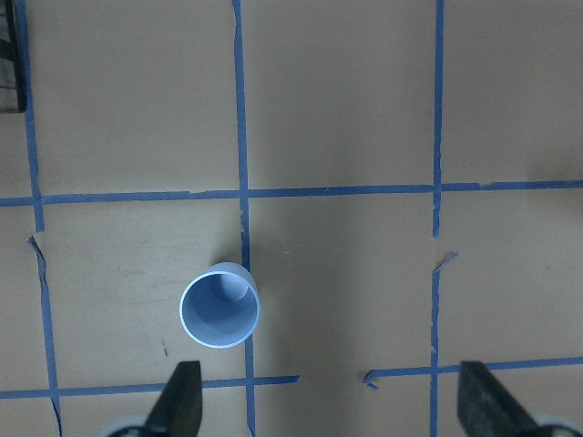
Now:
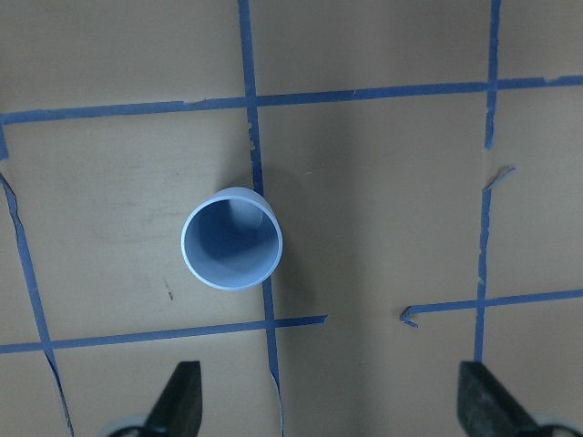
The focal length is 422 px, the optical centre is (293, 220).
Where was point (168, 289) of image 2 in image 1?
[164, 347]
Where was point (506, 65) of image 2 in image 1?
[447, 172]
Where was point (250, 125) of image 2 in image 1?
[241, 212]
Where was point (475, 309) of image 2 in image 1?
[429, 375]
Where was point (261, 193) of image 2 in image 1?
[248, 267]
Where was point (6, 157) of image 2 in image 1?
[42, 230]
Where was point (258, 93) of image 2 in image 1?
[249, 187]
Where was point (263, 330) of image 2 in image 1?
[243, 387]
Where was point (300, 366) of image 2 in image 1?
[275, 421]
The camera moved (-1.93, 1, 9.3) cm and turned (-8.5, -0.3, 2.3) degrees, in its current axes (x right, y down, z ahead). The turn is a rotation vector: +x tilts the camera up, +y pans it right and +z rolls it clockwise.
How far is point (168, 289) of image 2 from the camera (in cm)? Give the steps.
In image 1: (164, 347)
Lens distortion: small
Corrected for the turn = (164, 347) rotated by (8.5, 0.3, -2.3) degrees = (174, 286)
Parallax in x = 174 - 168 = 6 px, too small to triangulate
Estimated depth ≈ 44.8 cm
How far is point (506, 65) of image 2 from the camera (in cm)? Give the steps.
In image 1: (447, 172)
Lens distortion: small
Corrected for the turn = (447, 172) rotated by (8.5, 0.3, -2.3) degrees = (451, 100)
Parallax in x = 451 - 506 = -55 px
Pixels from centre = 451 - 293 = 158 px
Depth = (focal length × move right - pixels from centre × move ahead) / parallax = (422 × (-1.93) - 158 × 9.3) / (-55) = (-814.46 - 1469.4) / (-55) = -2283.86 / (-55) = 41.5 cm
